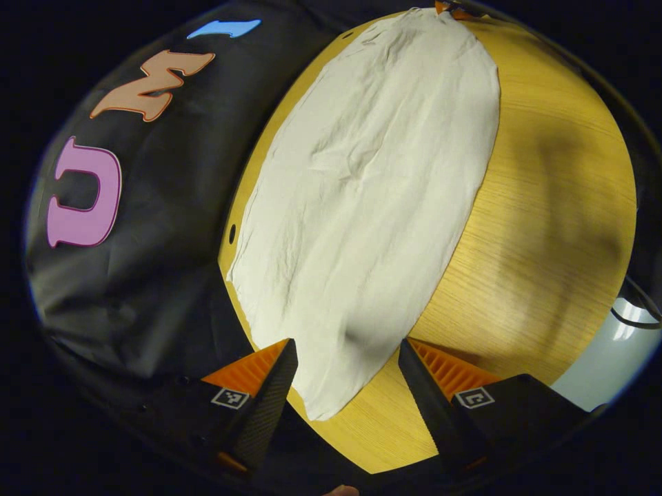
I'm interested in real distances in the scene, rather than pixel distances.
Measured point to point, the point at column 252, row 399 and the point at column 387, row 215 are 14.7 centimeters apart.
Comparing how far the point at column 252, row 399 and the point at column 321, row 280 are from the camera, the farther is the point at column 321, row 280.
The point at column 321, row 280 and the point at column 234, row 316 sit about 58.2 centimeters from each other.
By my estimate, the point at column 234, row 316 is 64.0 centimeters from the camera.
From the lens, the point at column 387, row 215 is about 14.8 centimeters away.
